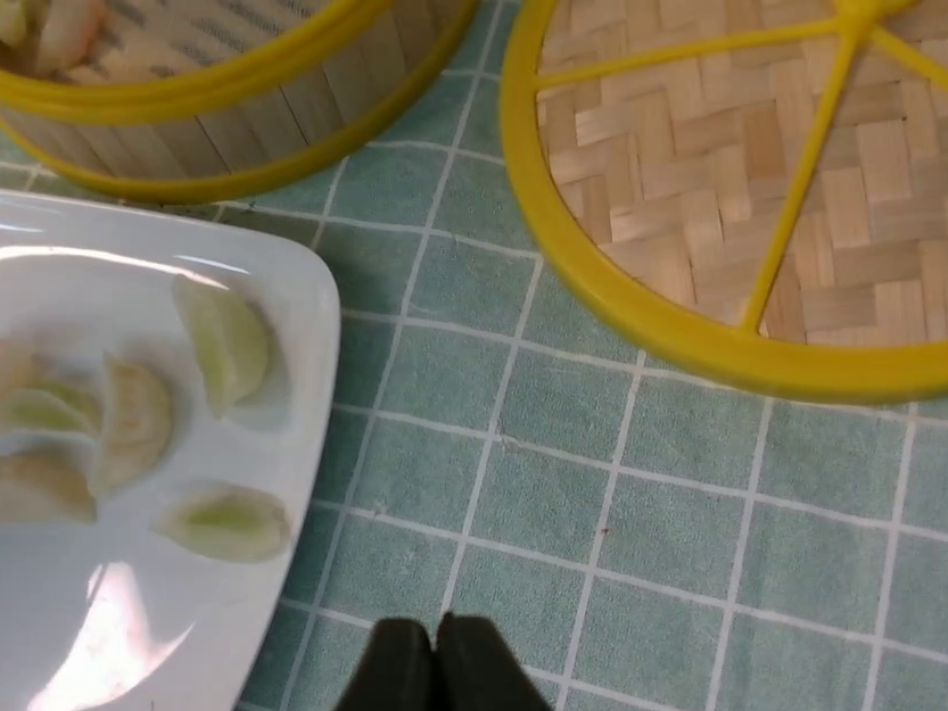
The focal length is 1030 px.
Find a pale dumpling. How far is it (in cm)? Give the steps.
Position in the image: (24, 487)
Endpoints: (21, 453), (23, 523)
Span in the image = √((23 - 21)² + (523 - 453)²) = 70 px
Real span ≈ 2.8 cm
Distance = focal length × real span / span in the image = 1030 × 2.8 / 70 = 41.2 cm
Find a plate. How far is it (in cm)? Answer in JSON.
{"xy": [49, 709], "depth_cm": 38.7}
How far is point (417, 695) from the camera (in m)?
0.095
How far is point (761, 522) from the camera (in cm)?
35.6
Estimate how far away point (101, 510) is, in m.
0.406
